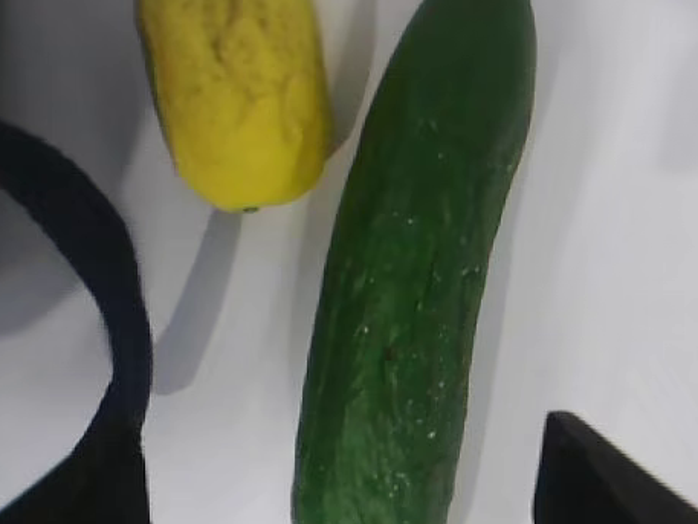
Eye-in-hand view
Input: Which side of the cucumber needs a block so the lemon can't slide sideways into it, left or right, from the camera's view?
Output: Left
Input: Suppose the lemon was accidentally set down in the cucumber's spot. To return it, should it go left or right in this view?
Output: Left
